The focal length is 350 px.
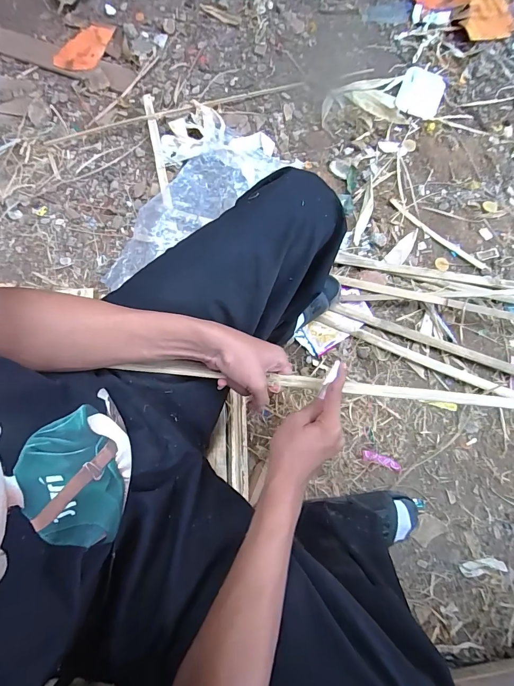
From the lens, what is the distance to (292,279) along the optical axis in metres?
0.42

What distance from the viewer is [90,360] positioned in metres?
0.36

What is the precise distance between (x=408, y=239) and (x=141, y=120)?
82.6 centimetres

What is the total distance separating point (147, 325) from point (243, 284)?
0.12 m

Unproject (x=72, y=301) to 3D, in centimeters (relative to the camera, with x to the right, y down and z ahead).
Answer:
(-18.5, -4.2, 35.1)

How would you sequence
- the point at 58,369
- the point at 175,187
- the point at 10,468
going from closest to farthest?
1. the point at 10,468
2. the point at 58,369
3. the point at 175,187

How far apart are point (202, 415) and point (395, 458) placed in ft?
1.78

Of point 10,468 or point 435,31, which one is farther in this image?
point 435,31

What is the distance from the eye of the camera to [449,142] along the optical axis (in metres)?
0.97

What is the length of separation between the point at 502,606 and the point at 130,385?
2.839 feet

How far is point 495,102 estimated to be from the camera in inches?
39.69

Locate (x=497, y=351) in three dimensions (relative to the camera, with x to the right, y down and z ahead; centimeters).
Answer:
(58.5, 2.1, 85.2)

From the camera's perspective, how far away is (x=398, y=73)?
1.04 m

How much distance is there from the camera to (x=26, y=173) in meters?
0.99

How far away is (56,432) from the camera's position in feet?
1.00

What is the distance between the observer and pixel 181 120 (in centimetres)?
100.0

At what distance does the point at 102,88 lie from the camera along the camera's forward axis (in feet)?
3.45

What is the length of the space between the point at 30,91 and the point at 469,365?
1448mm

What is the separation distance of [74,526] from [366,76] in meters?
1.29

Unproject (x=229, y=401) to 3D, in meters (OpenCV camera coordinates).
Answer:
(-0.041, 0.089, 0.533)

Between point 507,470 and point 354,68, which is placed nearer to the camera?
point 507,470

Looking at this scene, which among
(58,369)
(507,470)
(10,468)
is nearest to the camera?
(10,468)

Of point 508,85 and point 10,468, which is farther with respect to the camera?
point 508,85
